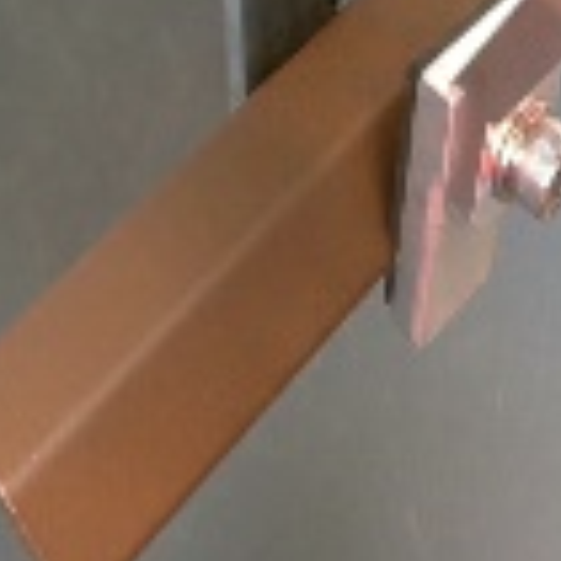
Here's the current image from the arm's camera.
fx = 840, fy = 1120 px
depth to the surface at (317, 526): 24.1 centimeters
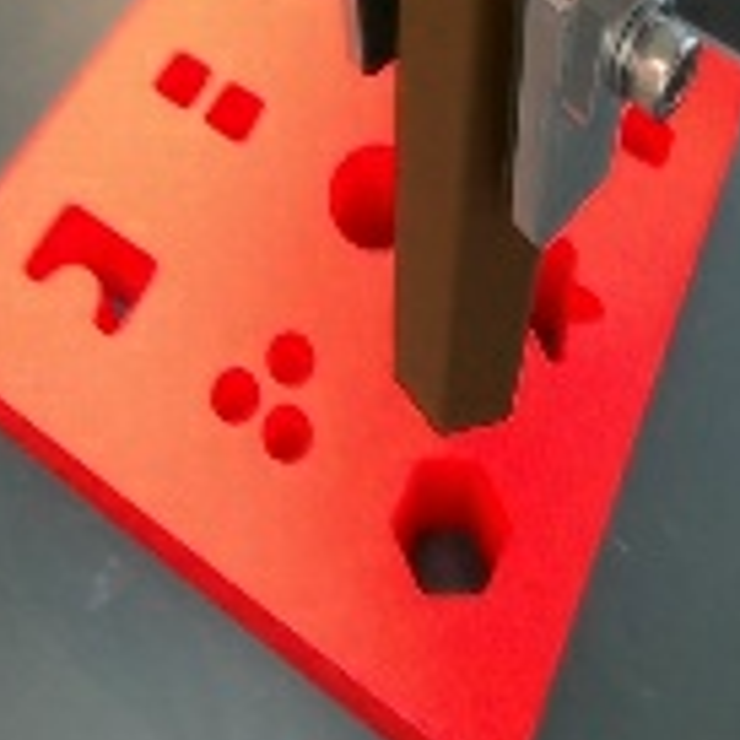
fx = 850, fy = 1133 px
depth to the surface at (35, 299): 29.3 centimeters
